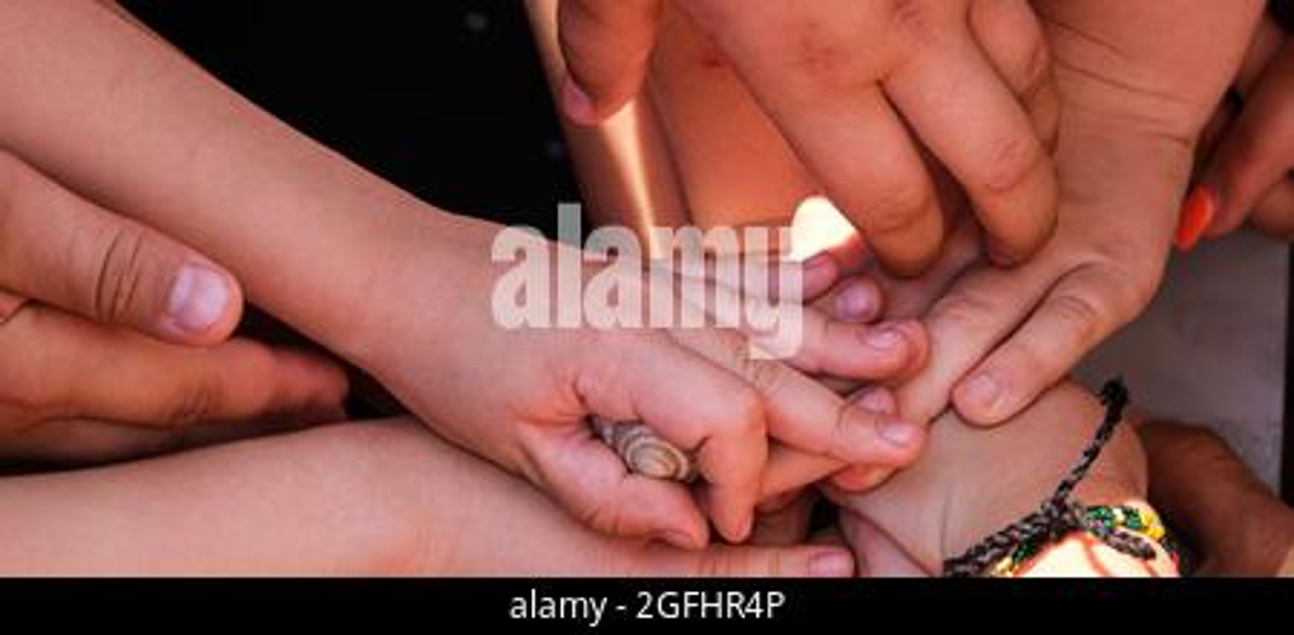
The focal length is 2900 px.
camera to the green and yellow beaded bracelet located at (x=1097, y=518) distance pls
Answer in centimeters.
approximately 61.7 centimetres
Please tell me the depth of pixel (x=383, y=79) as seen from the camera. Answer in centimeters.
approximately 81.8 centimetres
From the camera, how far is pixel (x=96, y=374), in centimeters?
approximately 60.8 centimetres
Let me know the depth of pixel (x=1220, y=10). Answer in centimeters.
approximately 68.3 centimetres
